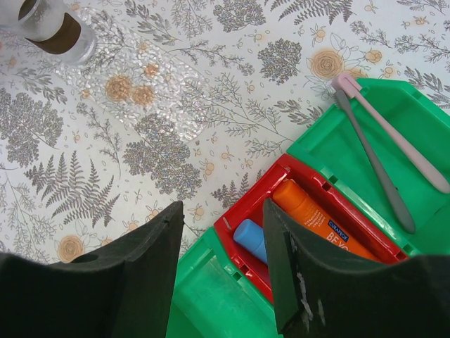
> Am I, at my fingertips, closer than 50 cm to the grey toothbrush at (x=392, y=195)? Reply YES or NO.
YES
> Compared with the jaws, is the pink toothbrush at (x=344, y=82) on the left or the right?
right
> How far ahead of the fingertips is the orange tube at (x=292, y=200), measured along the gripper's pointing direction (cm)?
8.1 cm
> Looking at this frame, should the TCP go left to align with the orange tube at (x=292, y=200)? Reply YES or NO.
NO
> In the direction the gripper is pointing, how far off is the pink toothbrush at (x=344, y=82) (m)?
0.179 m
